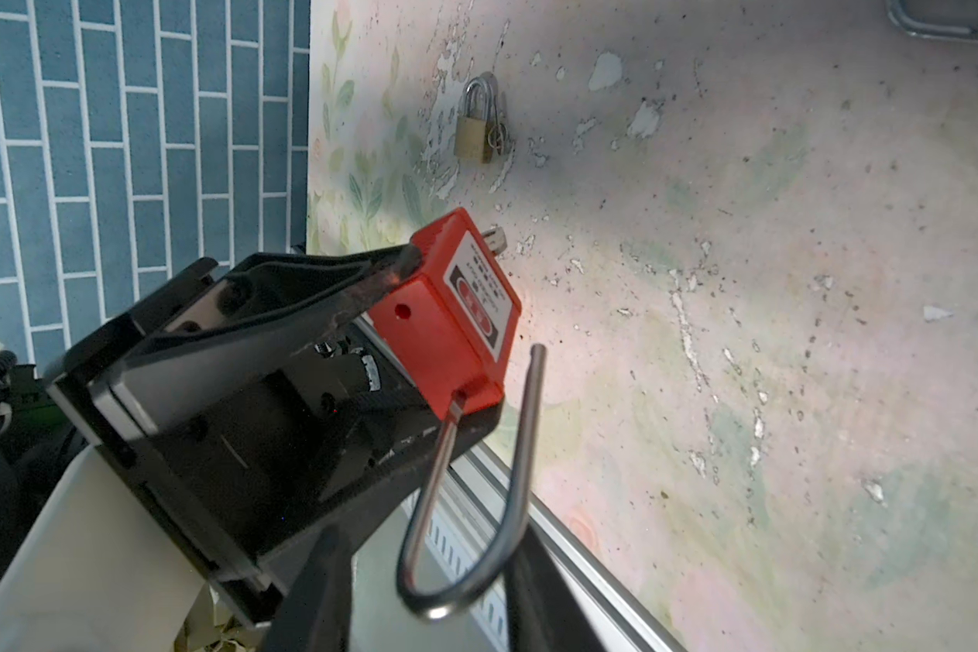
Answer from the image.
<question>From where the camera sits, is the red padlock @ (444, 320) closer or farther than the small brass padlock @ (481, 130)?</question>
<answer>closer</answer>
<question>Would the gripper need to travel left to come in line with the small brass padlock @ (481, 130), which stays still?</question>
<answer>No</answer>
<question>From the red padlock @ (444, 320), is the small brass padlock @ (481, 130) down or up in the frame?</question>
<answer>up</answer>
